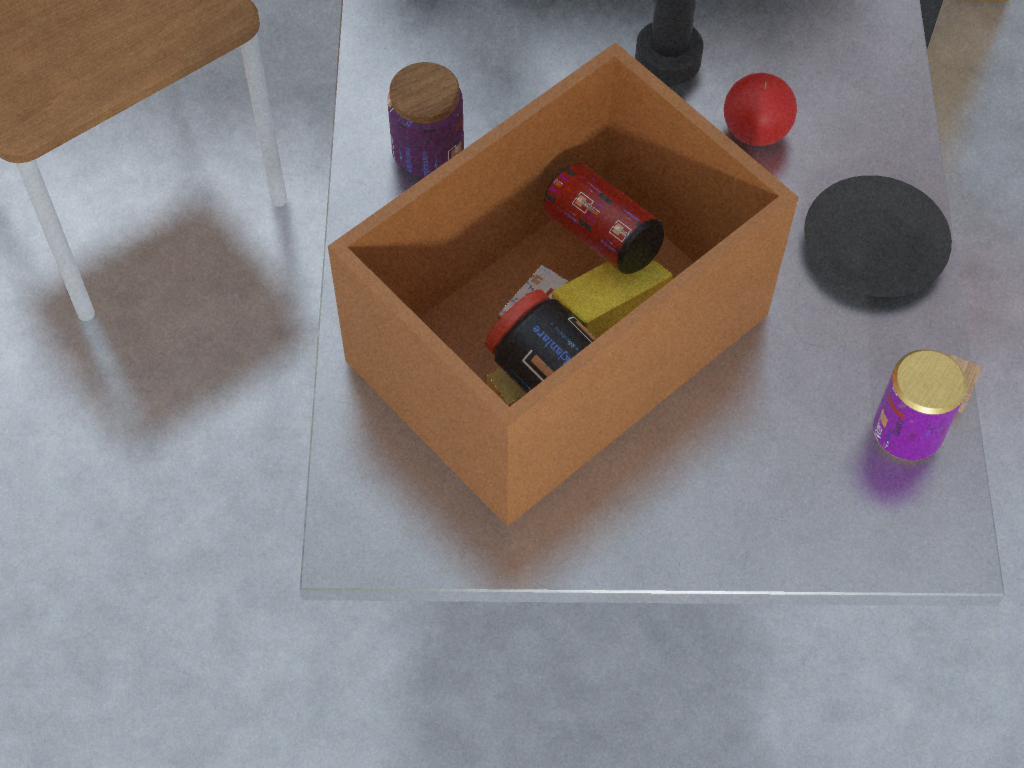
Question: How far into the scene is the plate located at [878, 236], counting from the camera?
Answer: About 1.92 metres

Question: i need the depth for the jar located at [425, 117]
Answer: About 1.86 metres

Question: depth of the can located at [919, 404]
Answer: About 1.70 metres

Question: How far from the camera would you say the spot at pixel [63, 160] is?
Answer: About 2.99 metres

Question: Measure the straight-line distance from the spot at pixel [869, 6] to the spot at pixel [984, 408].
Answer: About 0.90 metres

Question: does the spot at pixel [984, 408] exceed 6 metres in distance from the camera
True or false?
Answer: False

Question: Quick one: the spot at pixel [685, 176] nearer the lens than the spot at pixel [612, 10]? True or false?
Answer: True

Question: From the camera, how far is the spot at pixel [825, 196]?
Answer: About 1.93 metres

